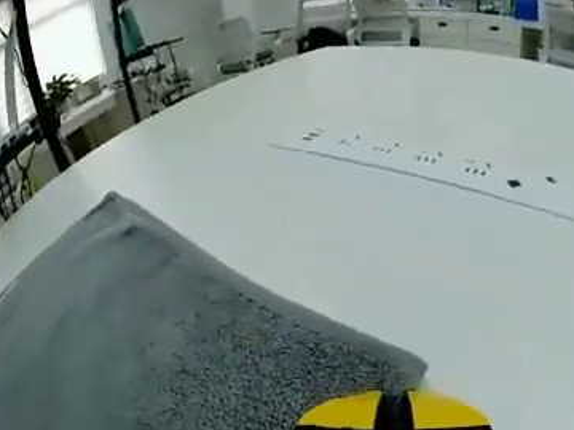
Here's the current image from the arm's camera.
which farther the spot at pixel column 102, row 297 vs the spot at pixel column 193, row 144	the spot at pixel column 193, row 144
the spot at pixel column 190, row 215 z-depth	269 mm
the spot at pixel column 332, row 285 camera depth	171 mm
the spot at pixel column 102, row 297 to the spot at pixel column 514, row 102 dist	471 mm
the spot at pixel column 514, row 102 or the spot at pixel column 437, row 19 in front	the spot at pixel column 514, row 102
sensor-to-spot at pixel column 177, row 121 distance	550 mm
